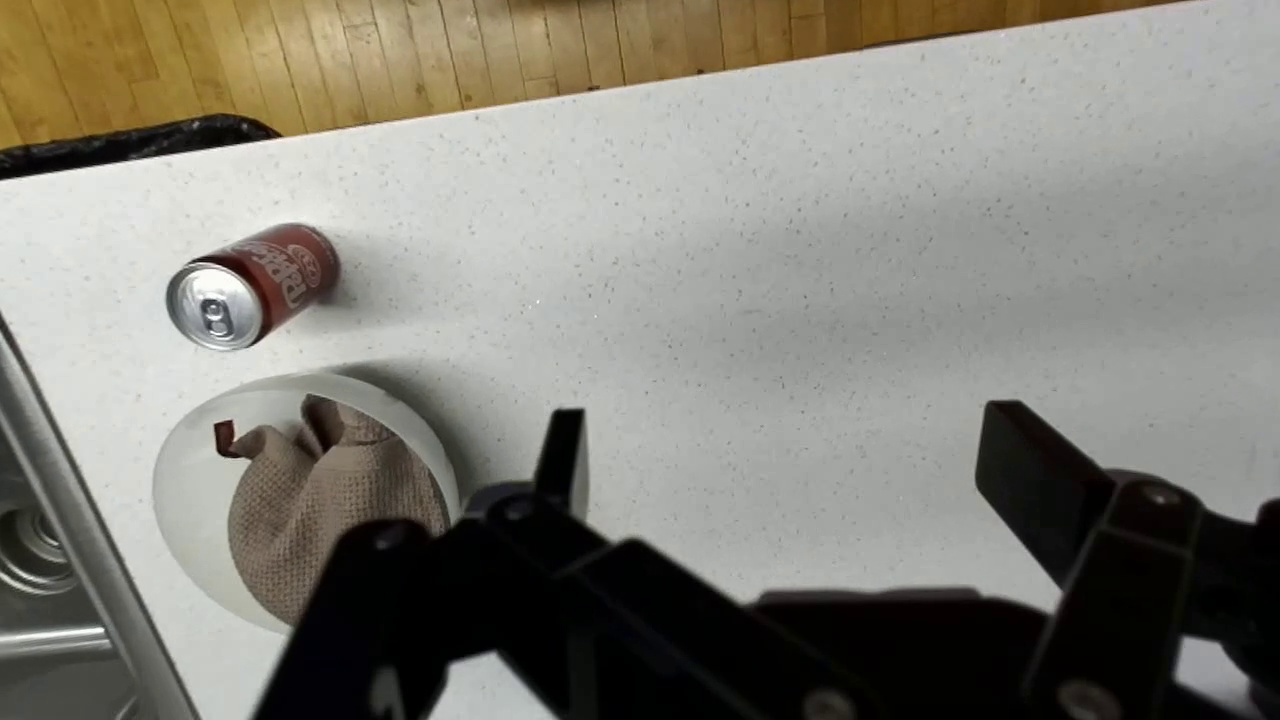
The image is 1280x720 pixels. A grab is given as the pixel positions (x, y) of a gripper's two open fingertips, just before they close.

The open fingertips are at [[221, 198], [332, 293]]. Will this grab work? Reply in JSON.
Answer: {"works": false, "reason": "slips"}

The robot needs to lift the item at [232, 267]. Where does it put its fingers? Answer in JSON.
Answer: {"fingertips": [[203, 235], [282, 346]]}

